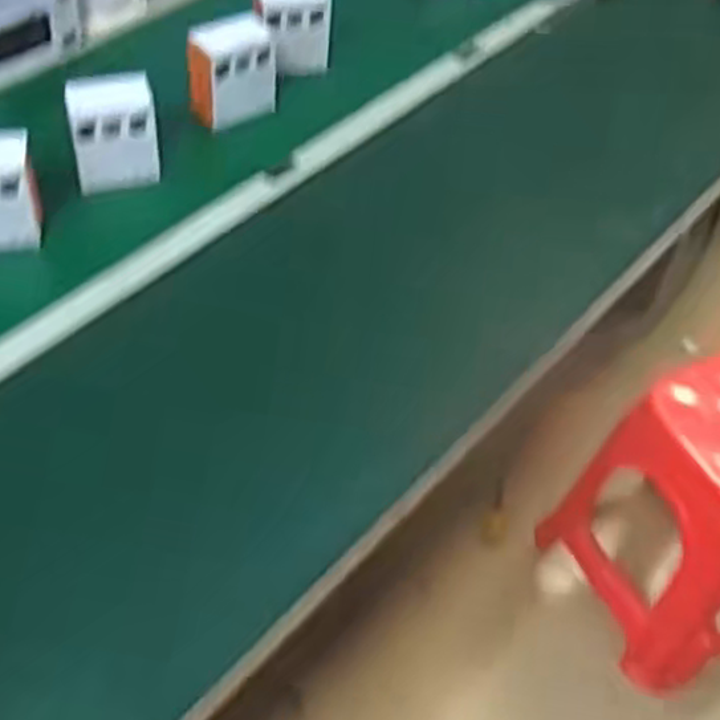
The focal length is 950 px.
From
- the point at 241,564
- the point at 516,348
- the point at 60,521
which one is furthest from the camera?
the point at 516,348

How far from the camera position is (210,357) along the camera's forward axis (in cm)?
119.1

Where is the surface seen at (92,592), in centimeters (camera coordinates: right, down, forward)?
(-31.1, 26.8, 109.8)

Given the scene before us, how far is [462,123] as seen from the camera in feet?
4.261

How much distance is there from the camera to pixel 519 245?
4.453ft

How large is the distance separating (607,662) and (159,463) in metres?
0.766

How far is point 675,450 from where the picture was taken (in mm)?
1283

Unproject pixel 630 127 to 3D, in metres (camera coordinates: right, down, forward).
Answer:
(0.372, -0.322, 1.330)

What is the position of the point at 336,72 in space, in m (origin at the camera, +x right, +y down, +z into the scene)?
(-0.035, -0.415, 1.357)

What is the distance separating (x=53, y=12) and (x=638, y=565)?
4.312ft

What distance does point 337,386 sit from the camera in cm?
130.0

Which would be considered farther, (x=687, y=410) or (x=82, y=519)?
(x=687, y=410)

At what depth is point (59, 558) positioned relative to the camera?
1.069m

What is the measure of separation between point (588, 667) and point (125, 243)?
0.929m

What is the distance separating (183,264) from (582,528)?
2.553 ft

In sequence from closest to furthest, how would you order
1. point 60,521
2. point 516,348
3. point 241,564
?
point 60,521, point 241,564, point 516,348

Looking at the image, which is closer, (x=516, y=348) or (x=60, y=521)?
(x=60, y=521)

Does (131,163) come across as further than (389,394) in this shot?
No

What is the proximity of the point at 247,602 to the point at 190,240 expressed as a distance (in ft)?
1.558

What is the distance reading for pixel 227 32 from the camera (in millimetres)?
1180

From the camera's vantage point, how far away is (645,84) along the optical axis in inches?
51.99

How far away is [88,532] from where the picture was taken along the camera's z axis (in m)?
1.098

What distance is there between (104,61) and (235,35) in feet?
0.891
